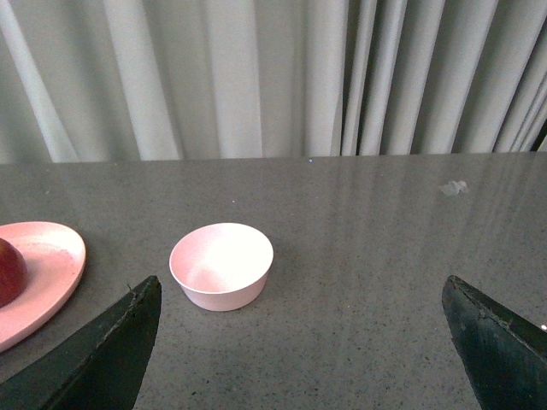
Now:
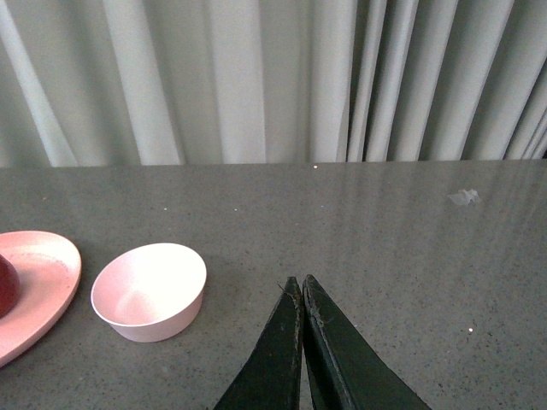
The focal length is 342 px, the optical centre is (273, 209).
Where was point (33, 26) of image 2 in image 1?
[36, 24]
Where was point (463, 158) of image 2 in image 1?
[453, 151]
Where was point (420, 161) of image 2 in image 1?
[412, 154]
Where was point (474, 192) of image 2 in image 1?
[463, 183]
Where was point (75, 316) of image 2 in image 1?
[81, 300]
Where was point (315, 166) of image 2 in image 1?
[310, 160]
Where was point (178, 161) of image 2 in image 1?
[177, 157]
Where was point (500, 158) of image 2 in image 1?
[489, 151]
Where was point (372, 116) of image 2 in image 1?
[364, 111]
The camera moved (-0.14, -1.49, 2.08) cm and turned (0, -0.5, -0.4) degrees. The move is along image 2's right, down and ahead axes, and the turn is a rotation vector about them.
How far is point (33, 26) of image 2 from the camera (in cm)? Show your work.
Match in image 1: (36, 24)
Lens distortion: small
With the camera's turn undone = (36, 24) rotated by (0, 0.5, 0.4) degrees = (42, 23)
Shift in x = 42 − 33 = 9 px, too small to triangulate
Estimated depth ≈ 54.4 cm
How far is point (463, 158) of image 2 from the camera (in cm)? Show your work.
Match in image 1: (453, 151)
Lens distortion: small
With the camera's turn undone = (453, 151) rotated by (0, 0.5, 0.4) degrees = (457, 152)
Shift in x = 457 − 463 = -6 px, too small to triangulate
Estimated depth ≈ 72.6 cm
